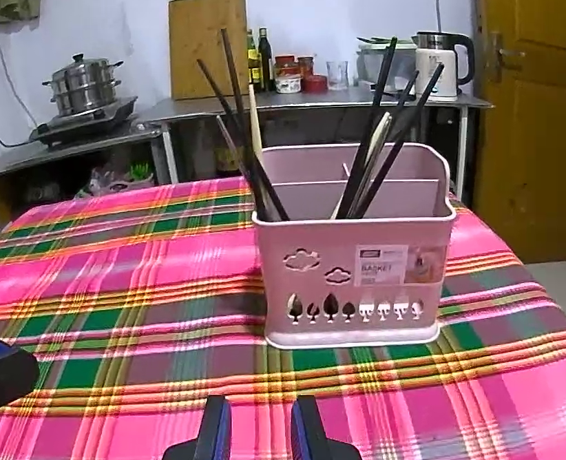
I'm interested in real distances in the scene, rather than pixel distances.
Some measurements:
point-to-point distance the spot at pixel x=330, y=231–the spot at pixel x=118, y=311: 9.4 inches.
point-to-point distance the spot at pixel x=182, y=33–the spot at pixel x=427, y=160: 60.4 inches.
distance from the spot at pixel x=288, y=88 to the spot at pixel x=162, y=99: 21.4 inches.
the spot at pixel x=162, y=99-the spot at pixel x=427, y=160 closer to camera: The spot at pixel x=427, y=160.
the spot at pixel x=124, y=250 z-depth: 20.3 inches.
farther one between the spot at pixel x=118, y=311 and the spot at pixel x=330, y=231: The spot at pixel x=118, y=311.
